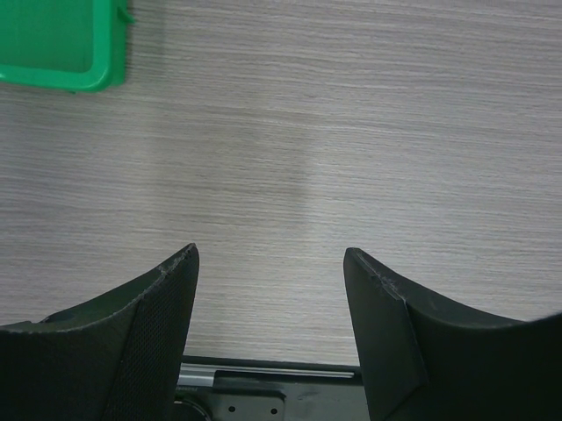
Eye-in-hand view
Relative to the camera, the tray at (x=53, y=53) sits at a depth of 28.1 cm.
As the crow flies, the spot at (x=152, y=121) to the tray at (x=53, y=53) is 9.6 cm.
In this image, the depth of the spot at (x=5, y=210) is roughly 29.8 cm.
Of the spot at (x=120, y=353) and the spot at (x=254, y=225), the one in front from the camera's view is the spot at (x=120, y=353).
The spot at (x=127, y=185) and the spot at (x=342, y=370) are 26.5 cm apart.
